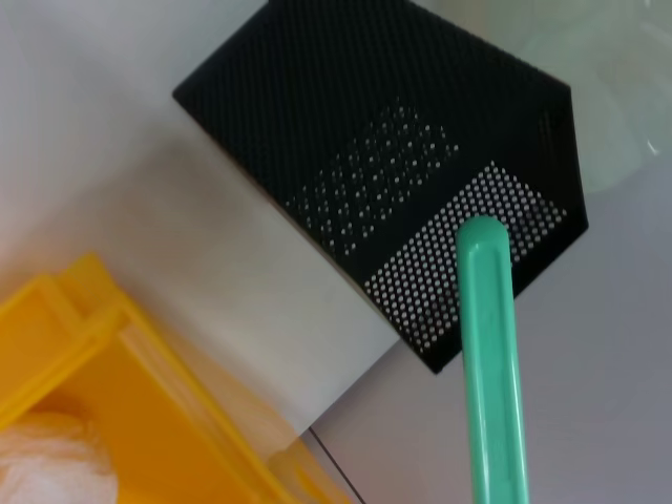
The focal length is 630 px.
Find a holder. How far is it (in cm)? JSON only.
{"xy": [368, 169], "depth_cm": 16.5}
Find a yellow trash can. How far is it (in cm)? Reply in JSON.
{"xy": [138, 411], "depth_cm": 27.8}
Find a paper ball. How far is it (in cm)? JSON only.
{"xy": [47, 470], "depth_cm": 22.8}
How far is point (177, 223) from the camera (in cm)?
25.0
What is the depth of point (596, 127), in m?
0.337
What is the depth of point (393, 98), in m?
0.172
